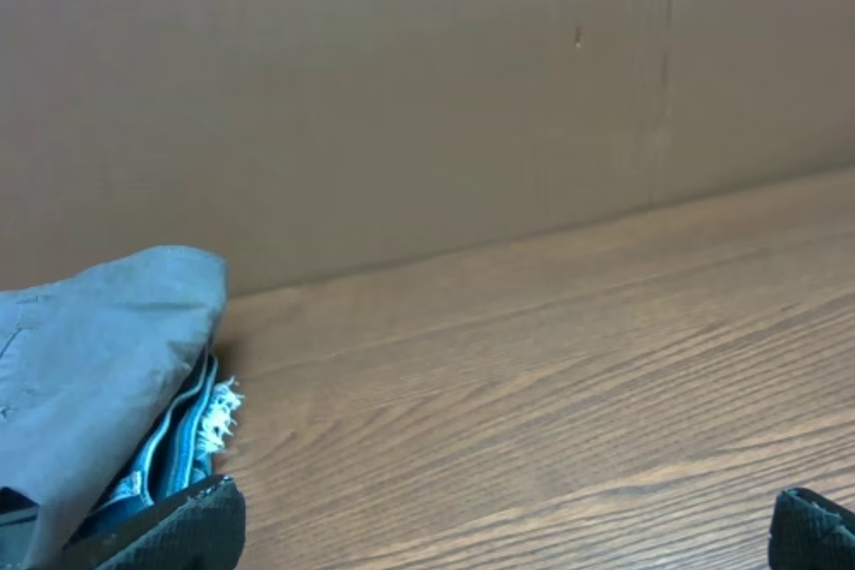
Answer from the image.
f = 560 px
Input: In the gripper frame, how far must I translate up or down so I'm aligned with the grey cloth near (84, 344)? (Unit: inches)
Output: It's 4 inches down.
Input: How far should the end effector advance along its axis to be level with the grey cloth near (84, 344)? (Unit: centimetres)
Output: Estimated 25 centimetres.
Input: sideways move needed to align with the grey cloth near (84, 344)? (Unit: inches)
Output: Close to 11 inches to the left.
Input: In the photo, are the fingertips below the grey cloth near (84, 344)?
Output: Yes.
